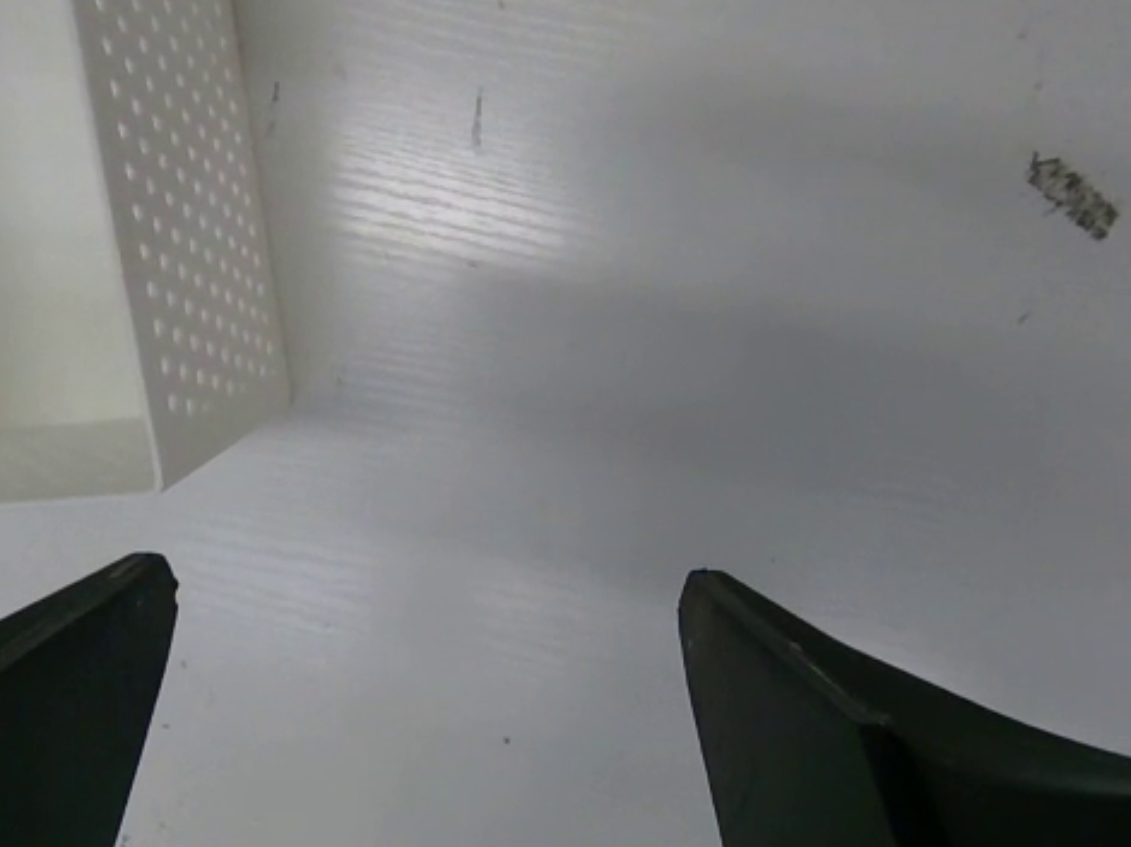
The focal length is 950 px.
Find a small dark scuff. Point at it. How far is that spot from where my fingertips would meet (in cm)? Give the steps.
Where the fingertips would meet: at (421, 581), depth ≈ 14.9 cm
Small dark scuff: at (1055, 179), depth ≈ 27.0 cm
Forward = object depth - fingertip depth = 27.0 - 14.9 = 12.1 cm
Right of the fingertips ≈ 17.8 cm
Down from the fingertips ≈ -10.2 cm
Distance = √(forward² + right² + down²) = √(12.1² + 17.8² + (-10.2)²) = 23.8 cm
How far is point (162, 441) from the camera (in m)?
0.23
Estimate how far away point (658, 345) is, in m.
0.30
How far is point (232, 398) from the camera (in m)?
0.27
